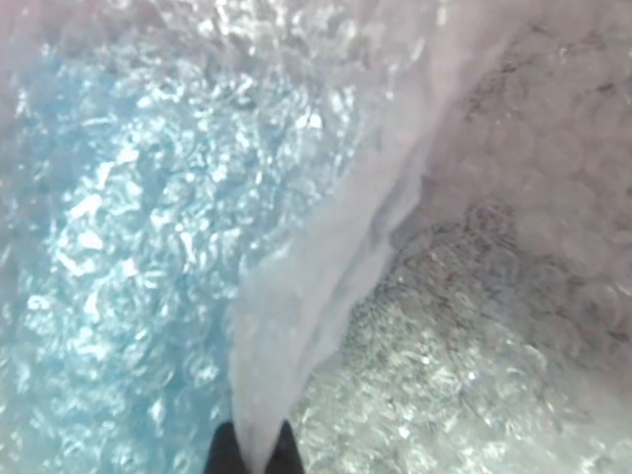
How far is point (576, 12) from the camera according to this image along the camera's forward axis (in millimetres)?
132

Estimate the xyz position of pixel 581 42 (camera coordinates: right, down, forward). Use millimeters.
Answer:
(60, -42, 133)

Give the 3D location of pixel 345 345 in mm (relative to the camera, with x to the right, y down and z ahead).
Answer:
(7, 27, 168)

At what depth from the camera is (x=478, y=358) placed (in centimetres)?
15.5

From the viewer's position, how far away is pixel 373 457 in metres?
0.170

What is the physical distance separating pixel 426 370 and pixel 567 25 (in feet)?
0.285

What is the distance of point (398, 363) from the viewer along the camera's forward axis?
0.163 metres

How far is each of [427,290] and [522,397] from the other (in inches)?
1.22

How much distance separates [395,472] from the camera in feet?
0.551

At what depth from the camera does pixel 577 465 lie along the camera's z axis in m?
0.150

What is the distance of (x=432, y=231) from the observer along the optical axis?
15.3 cm

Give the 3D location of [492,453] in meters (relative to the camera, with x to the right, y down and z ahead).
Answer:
(0.042, 0.048, 0.157)

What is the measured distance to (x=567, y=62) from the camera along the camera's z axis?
0.442 feet

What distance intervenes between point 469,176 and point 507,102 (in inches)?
0.76

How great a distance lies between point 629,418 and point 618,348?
1.4 cm

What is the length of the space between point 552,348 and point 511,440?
0.024 meters

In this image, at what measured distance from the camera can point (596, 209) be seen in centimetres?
13.9
